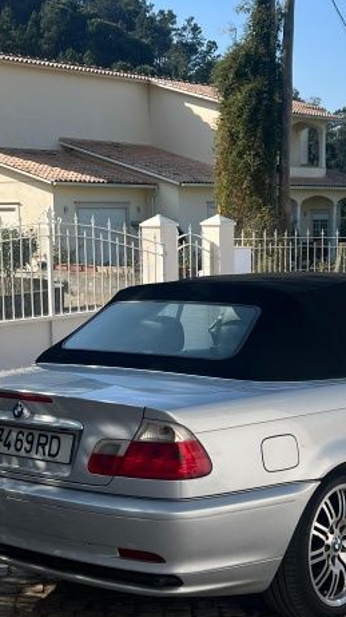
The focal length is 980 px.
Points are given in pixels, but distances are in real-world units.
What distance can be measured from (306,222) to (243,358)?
3597 centimetres

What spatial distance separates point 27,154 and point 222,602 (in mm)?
29155

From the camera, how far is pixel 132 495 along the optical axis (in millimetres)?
3666

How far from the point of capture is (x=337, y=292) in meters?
4.68

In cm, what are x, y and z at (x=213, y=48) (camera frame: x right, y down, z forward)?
(285, -1824, 6906)

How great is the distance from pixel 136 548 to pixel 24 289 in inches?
318

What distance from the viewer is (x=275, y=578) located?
13.0 feet

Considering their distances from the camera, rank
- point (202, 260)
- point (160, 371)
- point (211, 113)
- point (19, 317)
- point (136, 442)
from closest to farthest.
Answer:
1. point (136, 442)
2. point (160, 371)
3. point (19, 317)
4. point (202, 260)
5. point (211, 113)

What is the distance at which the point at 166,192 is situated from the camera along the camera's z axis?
108 feet

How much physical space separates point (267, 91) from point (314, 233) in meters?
12.2

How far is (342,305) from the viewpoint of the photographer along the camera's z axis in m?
4.64

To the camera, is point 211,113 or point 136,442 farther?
point 211,113

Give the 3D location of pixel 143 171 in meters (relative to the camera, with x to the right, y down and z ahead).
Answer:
(-0.96, -4.53, 32.73)

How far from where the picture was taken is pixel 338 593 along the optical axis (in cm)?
426

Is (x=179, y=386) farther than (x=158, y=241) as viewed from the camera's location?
No

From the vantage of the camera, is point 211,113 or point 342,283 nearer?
point 342,283

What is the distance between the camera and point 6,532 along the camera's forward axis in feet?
13.3

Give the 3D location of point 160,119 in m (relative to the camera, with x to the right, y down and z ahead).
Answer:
(-0.44, -7.14, 37.31)

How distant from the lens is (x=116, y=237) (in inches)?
492

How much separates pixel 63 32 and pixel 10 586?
5362cm

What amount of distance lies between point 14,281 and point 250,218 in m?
16.4

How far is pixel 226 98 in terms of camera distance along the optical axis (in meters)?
28.3

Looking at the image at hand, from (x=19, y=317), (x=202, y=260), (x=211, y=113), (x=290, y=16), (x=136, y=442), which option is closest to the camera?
(x=136, y=442)
